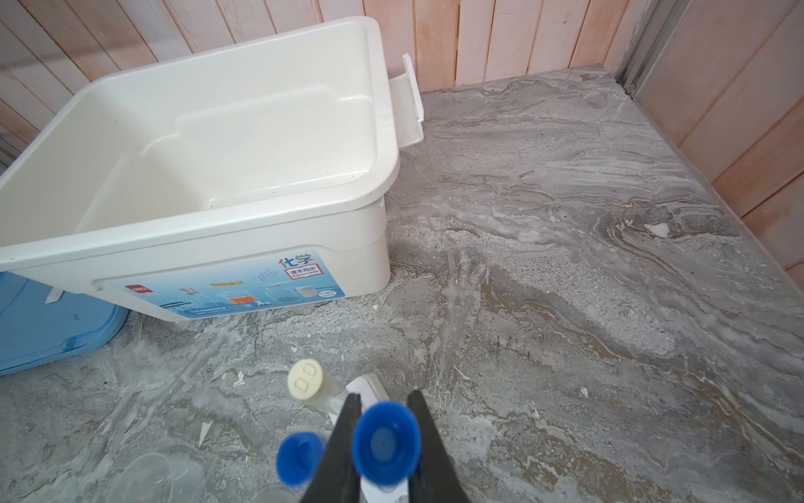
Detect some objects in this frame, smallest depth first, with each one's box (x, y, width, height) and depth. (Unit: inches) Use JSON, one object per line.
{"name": "blue plastic lid", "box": [276, 432, 49, 55], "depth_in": 4.3}
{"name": "white plastic box", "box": [0, 17, 423, 304], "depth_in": 16.0}

